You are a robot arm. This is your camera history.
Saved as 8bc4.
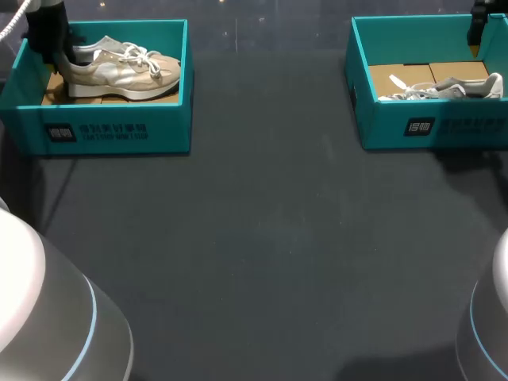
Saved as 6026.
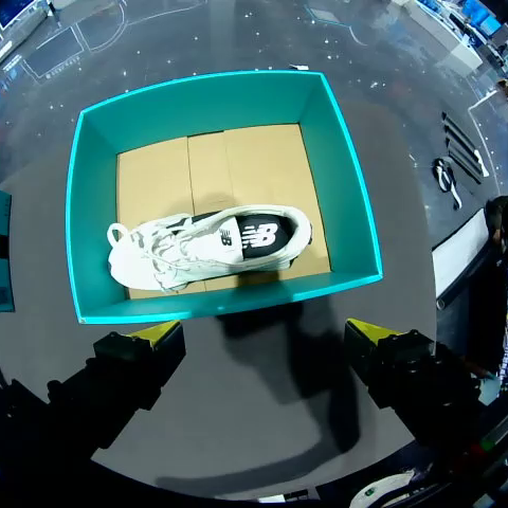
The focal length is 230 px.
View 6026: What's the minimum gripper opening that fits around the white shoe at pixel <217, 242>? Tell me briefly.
The breadth of the white shoe at pixel <217, 242> is about 7.9 cm.
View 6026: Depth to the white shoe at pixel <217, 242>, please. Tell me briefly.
The depth of the white shoe at pixel <217, 242> is 25.9 cm.
